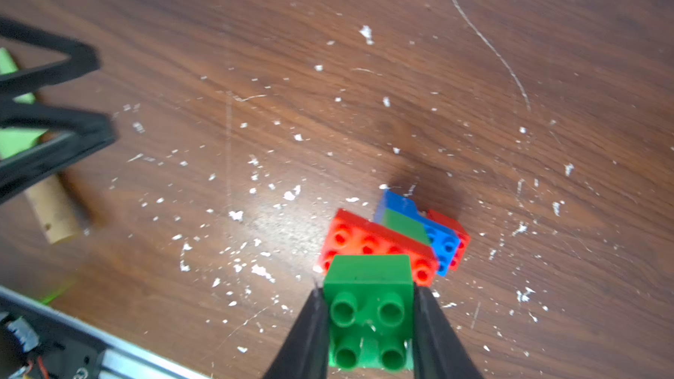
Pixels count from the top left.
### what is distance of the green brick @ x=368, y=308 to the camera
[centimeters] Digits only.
8.4

